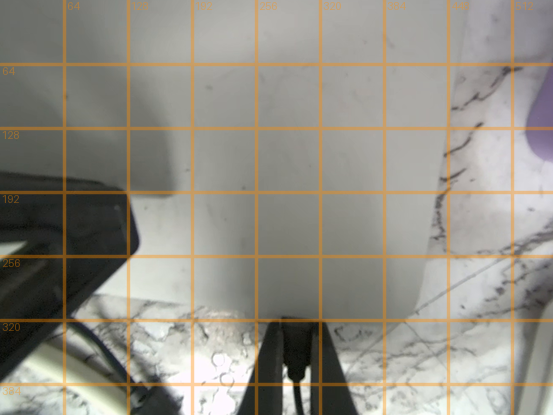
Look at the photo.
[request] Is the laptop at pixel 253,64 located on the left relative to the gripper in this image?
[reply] yes
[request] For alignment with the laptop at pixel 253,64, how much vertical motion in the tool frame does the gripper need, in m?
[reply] 0.080 m up
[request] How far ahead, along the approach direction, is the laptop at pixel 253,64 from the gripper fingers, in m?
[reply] 0.014 m
